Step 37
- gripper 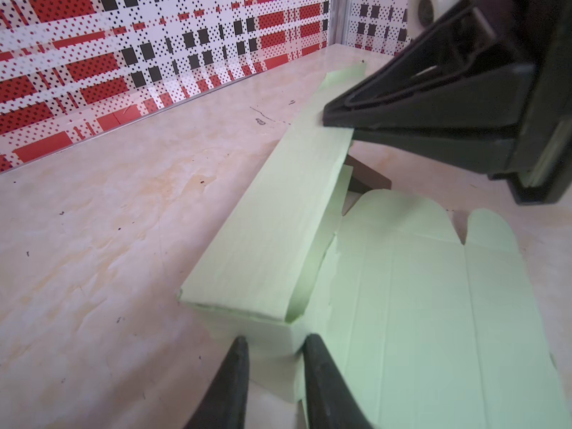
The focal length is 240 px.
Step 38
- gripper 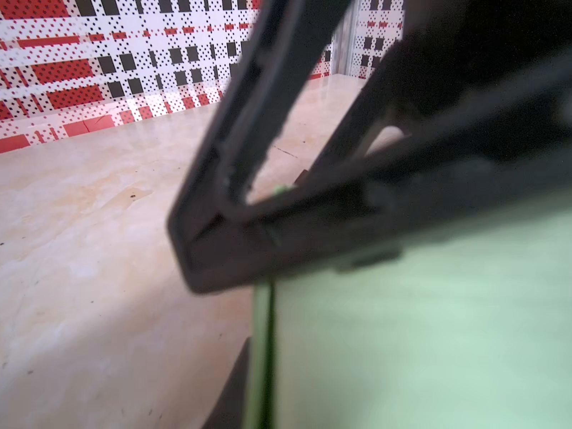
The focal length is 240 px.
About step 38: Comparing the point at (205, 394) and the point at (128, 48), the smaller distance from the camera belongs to the point at (205, 394).
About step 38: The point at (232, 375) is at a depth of 2.9 in.
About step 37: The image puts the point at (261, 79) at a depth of 18.5 in.
